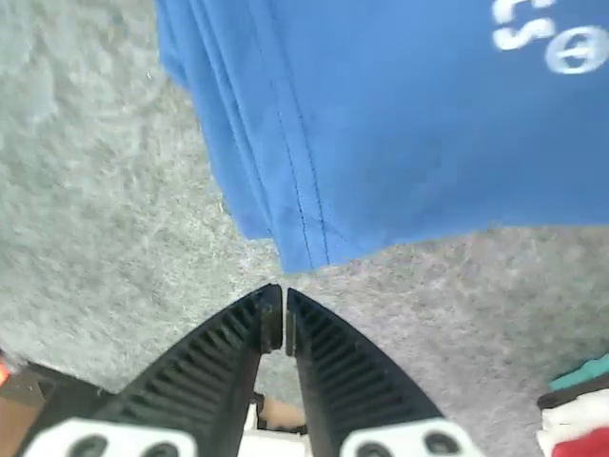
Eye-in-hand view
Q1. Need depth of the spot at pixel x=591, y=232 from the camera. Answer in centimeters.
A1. 19.0 centimeters.

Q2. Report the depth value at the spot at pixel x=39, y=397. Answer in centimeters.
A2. 26.5 centimeters.

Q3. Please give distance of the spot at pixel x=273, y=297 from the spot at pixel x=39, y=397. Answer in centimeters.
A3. 22.4 centimeters.

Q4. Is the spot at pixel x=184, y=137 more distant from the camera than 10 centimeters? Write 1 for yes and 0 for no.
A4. 1

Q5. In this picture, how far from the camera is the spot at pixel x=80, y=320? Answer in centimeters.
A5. 23.4 centimeters.

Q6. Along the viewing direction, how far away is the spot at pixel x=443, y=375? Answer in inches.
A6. 9.7 inches.

